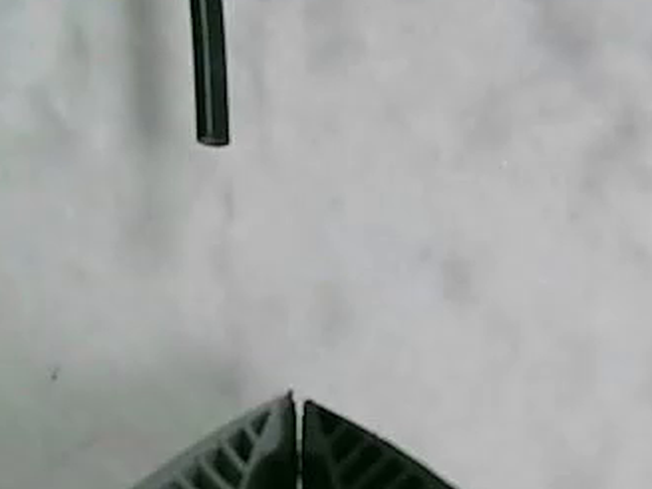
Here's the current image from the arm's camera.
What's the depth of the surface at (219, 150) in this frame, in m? 0.141 m
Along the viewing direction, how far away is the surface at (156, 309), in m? 0.139 m
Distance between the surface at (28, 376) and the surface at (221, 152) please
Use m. 0.046 m
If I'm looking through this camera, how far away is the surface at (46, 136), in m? 0.142 m
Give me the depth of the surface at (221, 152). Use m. 0.141 m
